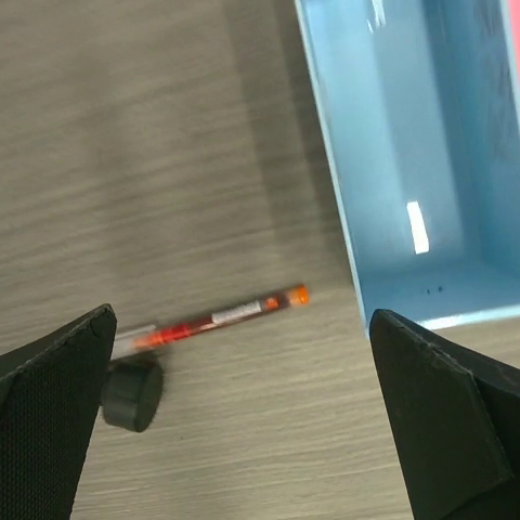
nearest to the jaws — the light-blue bin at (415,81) or the orange marker? Reply in plain English.
Closer one's the orange marker.
